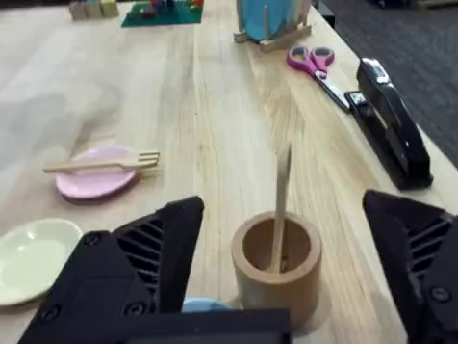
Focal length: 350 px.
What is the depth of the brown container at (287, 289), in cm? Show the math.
Real size ≈ 5.2 cm
Edge pixels: (235, 268), (320, 271)
Size in the image = sqrt((320 - 235)^2 + (271 - 268)^2) = 85 px
Depth = focal length * real size / size in the image = 350 * 5.2 / 85 = 21.4 cm
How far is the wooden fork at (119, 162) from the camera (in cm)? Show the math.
Real size ≈ 11.2 cm
Edge pixels: (46, 172), (159, 157)
Size in the image = sqrt((159 - 46)^2 + (172 - 157)^2) = 114 px
Depth = focal length * real size / size in the image = 350 * 11.2 / 114 = 34.4 cm
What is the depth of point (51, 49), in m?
0.627
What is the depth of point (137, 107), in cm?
46.9
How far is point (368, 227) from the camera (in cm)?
30.5
